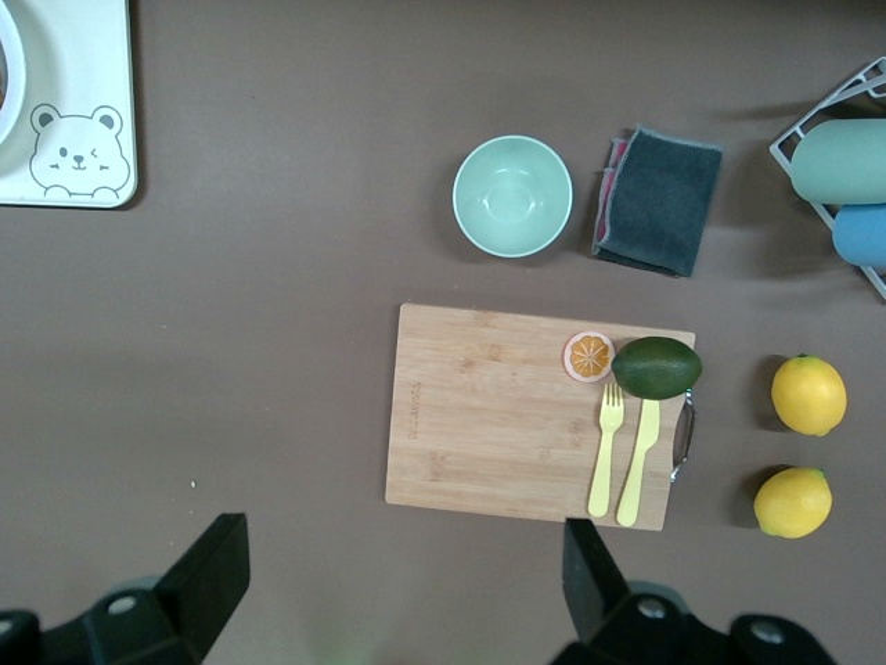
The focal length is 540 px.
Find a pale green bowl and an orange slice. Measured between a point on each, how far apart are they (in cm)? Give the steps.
Pale green bowl: pixel (512, 190), depth ≈ 57.6 cm
Orange slice: pixel (589, 353), depth ≈ 59.4 cm
Offset in the image plane ≈ 19.7 cm
Depth offset = 59.4 - 57.6 = 1.8 cm
Distance = sqrt(offset in the image plane^2 + depth offset^2) = sqrt(19.7^2 + 1.8^2) = 19.8 cm
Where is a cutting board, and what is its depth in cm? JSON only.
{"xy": [493, 428], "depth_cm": 61.6}
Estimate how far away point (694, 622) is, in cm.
10.5
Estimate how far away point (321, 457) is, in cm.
64.4
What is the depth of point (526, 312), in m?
0.609
